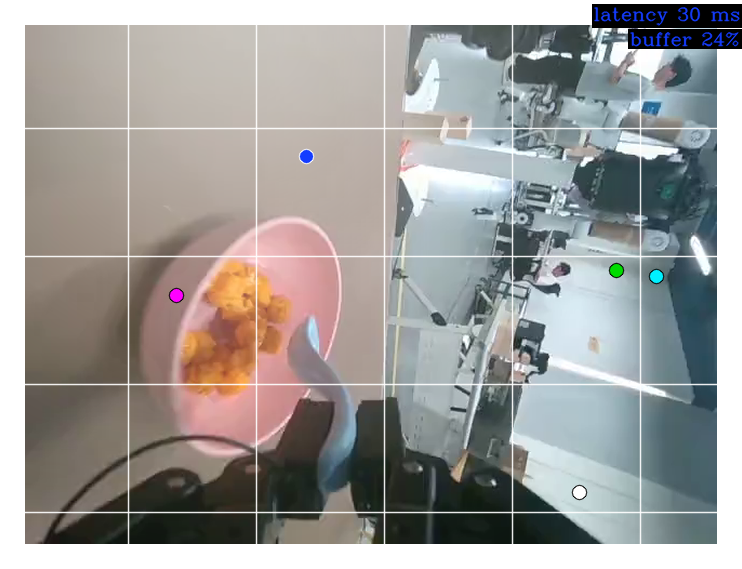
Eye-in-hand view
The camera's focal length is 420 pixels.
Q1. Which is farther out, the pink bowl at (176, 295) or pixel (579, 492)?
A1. pixel (579, 492)

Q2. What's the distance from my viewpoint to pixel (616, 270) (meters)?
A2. 8.07 m

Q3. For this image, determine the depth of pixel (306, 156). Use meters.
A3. 0.31 m

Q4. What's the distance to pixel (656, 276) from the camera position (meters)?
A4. 7.91 m

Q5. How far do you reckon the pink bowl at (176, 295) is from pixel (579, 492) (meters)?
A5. 5.35 m

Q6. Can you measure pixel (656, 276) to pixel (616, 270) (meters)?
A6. 0.73 m

